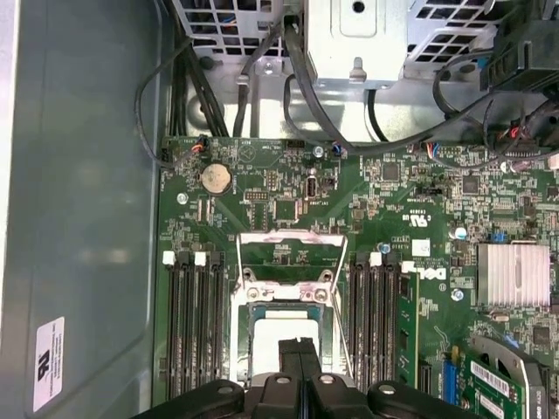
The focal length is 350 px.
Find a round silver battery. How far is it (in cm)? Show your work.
Position in the image: (216, 179)
Edges: (207, 190), (224, 165)
Span in the image = √((224 - 207)² + (190 - 165)²) = 30 px
True span ≈ 2.1 cm
Distance = focal length × true span / span in the image = 350 × 2.1 / 30 = 24.5 cm
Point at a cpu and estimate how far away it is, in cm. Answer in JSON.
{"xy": [266, 350], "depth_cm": 22.9}
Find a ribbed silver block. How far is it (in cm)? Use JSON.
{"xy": [513, 273], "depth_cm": 23.4}
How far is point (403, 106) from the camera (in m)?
0.262
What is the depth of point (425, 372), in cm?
23.0
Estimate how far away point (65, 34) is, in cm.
13.7
